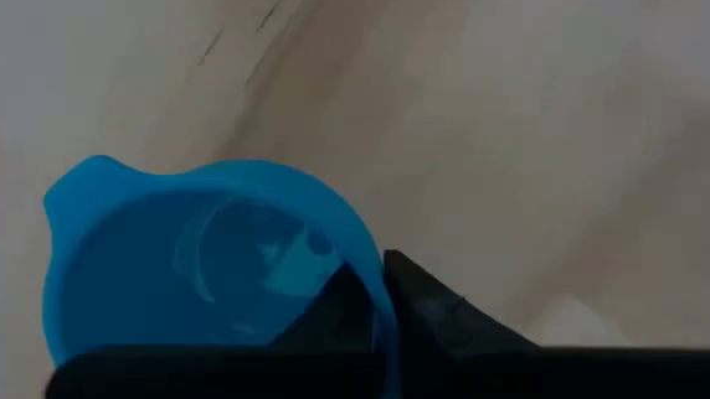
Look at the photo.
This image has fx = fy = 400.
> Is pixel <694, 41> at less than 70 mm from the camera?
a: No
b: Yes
a: No
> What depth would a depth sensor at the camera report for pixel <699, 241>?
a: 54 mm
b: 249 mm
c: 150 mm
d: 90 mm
c: 150 mm
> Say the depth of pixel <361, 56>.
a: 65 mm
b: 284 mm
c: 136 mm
c: 136 mm
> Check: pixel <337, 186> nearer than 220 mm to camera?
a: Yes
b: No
a: Yes
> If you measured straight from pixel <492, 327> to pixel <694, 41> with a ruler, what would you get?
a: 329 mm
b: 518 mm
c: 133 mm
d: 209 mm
c: 133 mm
